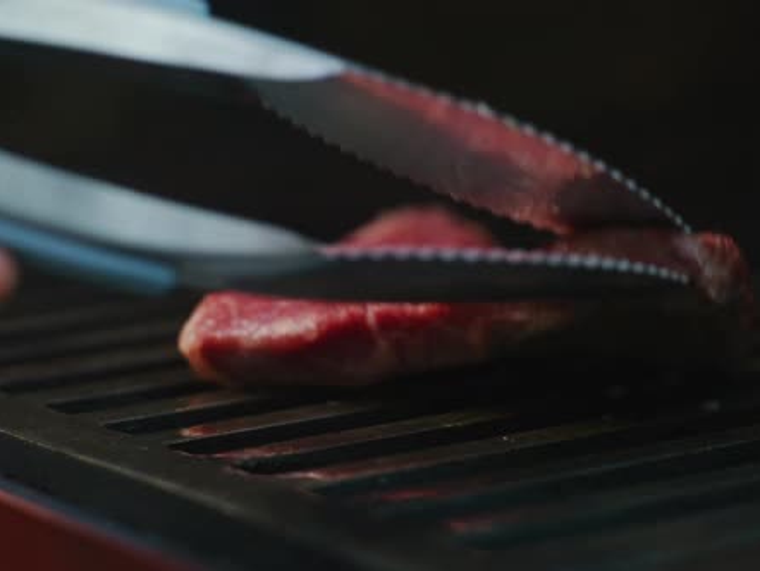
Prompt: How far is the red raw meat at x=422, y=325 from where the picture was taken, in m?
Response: 0.500 metres

